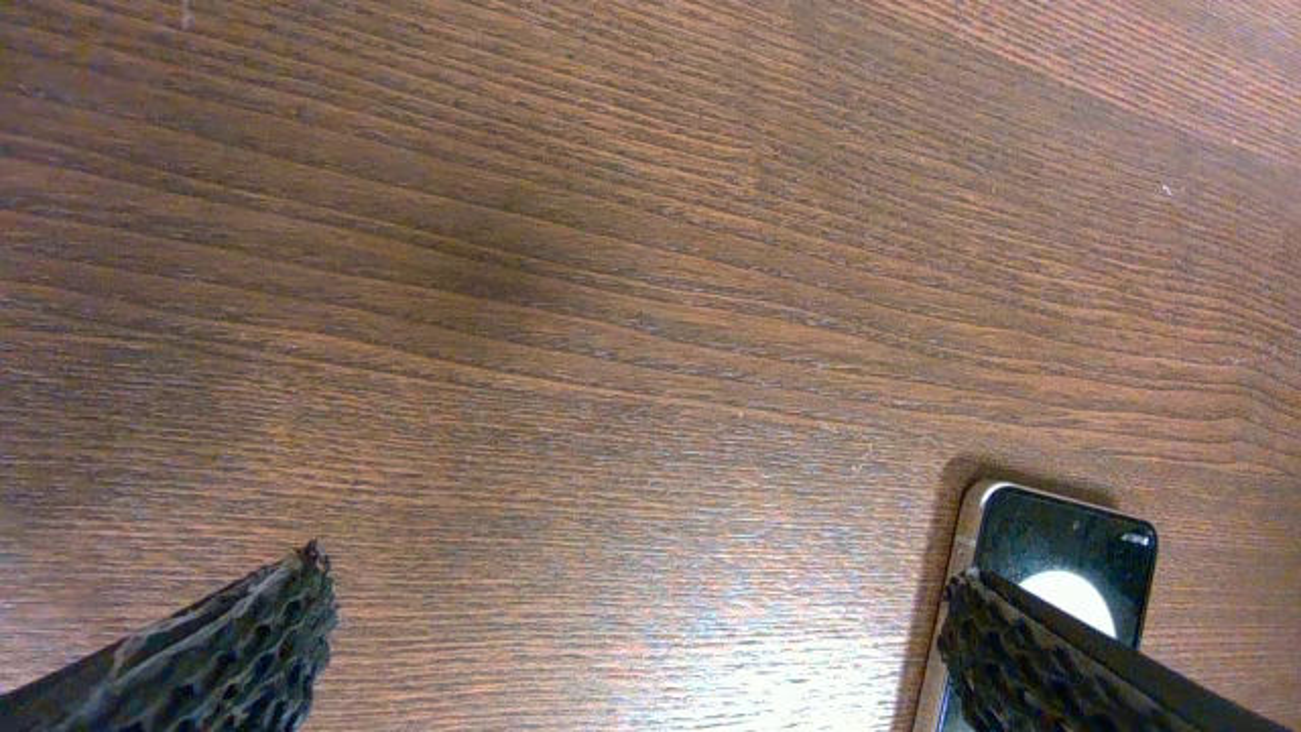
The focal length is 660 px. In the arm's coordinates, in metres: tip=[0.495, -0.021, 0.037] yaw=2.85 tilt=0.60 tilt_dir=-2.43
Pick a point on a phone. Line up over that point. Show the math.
Phone: pixel (1072, 550)
Going straight down, the gripper lands at: (570, 536)
Error right in the image ≈ 0.140 m
Error up in the image ≈ -0.012 m
Image right, in the arm's axes = (cos(yaw), sin(yaw)) = (cos(2.85), sin(2.85)) = (-0.958, 0.287)
Image up, in the arm's axes = (-sin(yaw), cos(yaw)) = (-0.287, -0.958)
Move = error right · image right + error up · image up = 0.140 · (-0.958, 0.287) + (-0.012) · (-0.287, -0.958) = (-0.131, 0.052) m
New position = tip + move = (0.495, -0.021) + (-0.131, 0.052) = (0.364, 0.031) m
Length of the move = √((-0.131)² + 0.052²) = 0.141 m
Already lined up (within 0.02 m)? 0.141 ≥ 0.02, so no
